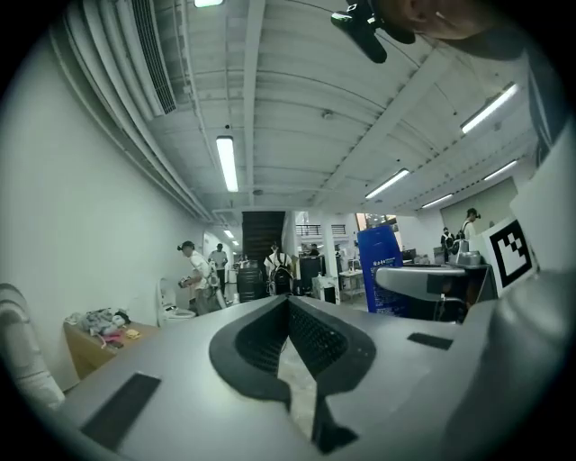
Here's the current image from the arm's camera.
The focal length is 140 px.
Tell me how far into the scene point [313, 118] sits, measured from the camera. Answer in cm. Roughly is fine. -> 150 cm.
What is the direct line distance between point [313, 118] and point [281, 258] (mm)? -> 2194 mm.
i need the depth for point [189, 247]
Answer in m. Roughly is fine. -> 1.96 m.
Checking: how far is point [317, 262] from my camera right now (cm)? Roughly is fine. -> 379 cm.
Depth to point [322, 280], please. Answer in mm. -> 3035 mm.
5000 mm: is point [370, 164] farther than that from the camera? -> No.
